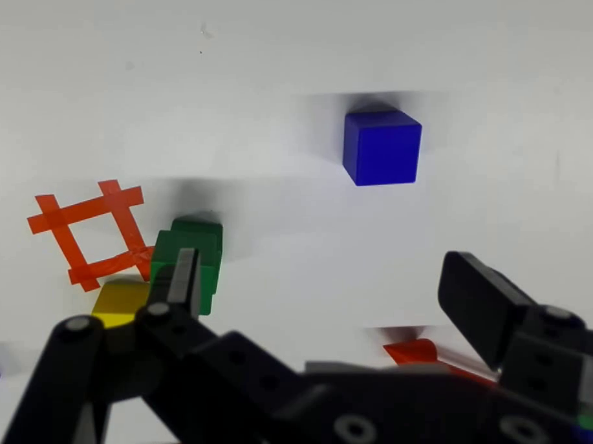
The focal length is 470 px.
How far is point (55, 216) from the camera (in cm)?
44.3
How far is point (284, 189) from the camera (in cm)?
43.3
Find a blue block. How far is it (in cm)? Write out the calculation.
Pixel: (383, 134)
Endpoints: (343, 150), (419, 145)
Apparent size = sqrt((419 - 343)^2 + (150 - 145)^2) = 76 px
Real size: about 6.0 cm
Distance from the camera = focal length * real size / apparent size = 470 * 6.0 / 76 = 37.1 cm
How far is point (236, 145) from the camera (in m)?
0.414
